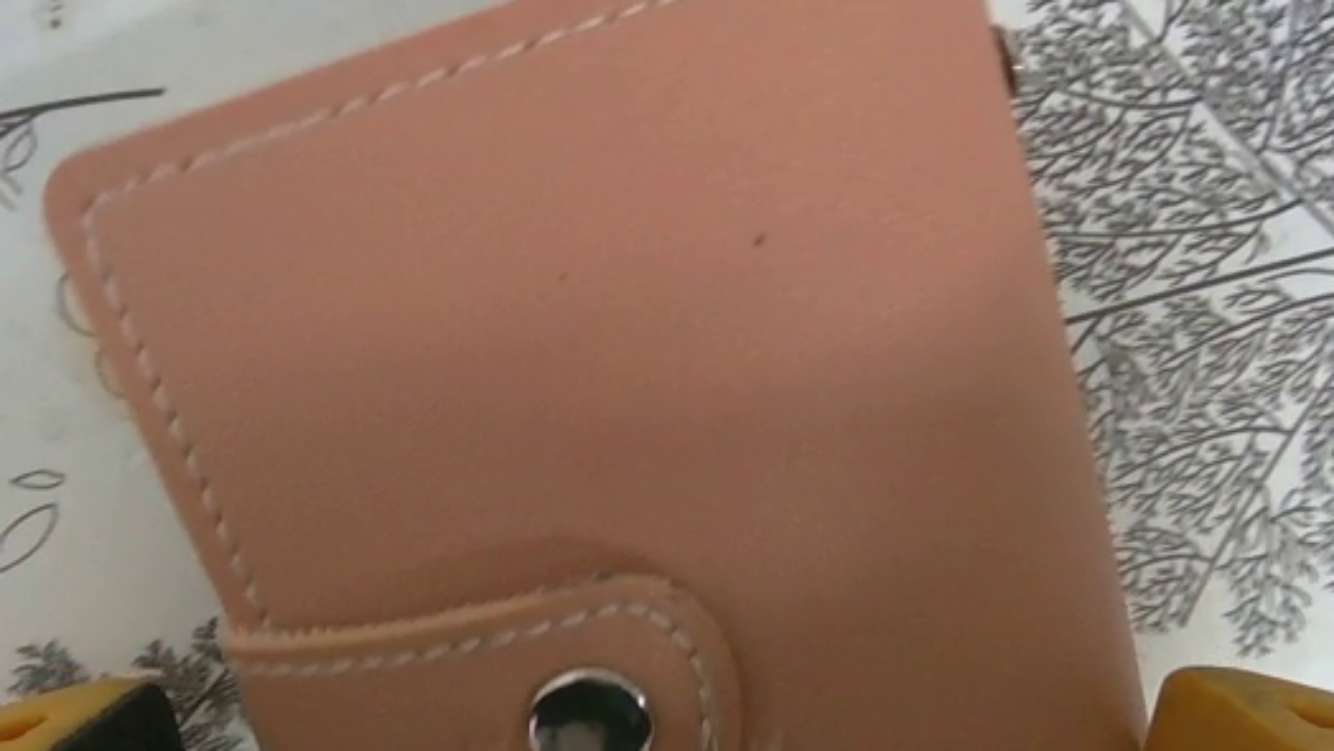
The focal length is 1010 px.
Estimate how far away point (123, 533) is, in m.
0.10
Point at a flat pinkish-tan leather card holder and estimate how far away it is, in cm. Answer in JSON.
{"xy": [602, 380], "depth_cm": 7.4}
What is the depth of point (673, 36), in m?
0.07
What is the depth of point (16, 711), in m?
0.08
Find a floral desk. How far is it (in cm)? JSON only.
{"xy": [1261, 123], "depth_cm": 10.6}
